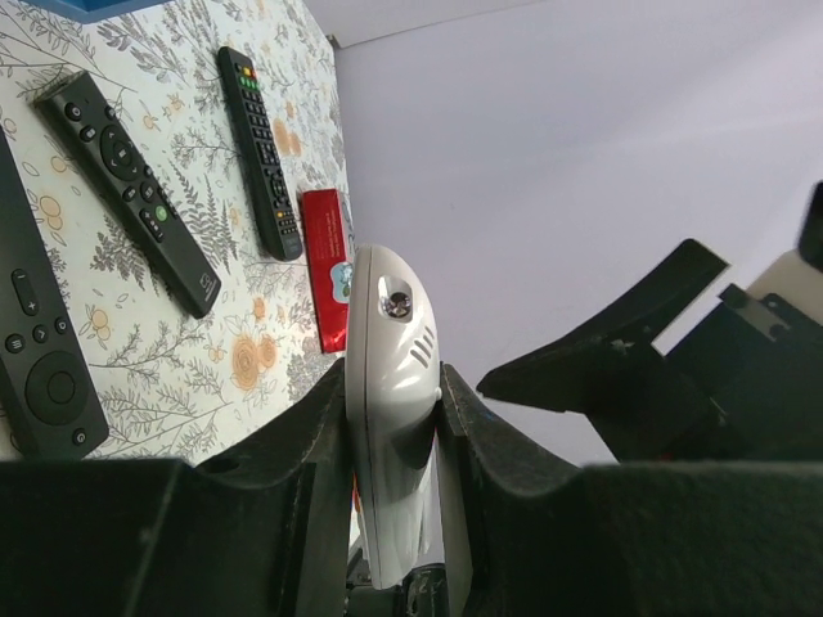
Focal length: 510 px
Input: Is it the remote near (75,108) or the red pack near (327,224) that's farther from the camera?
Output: the red pack
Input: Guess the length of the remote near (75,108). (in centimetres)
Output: 14.8 centimetres
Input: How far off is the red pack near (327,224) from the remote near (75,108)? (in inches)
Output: 12.9 inches
